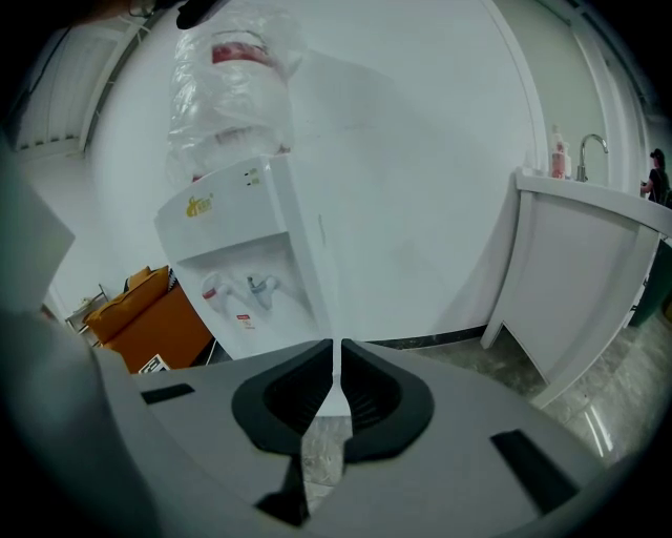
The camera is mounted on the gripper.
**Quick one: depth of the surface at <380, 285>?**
about 54.7 cm

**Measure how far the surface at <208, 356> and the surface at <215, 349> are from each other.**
about 7.5 cm

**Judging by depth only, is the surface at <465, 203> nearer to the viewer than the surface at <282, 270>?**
no

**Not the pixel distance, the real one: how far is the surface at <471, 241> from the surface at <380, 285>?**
about 35.8 cm

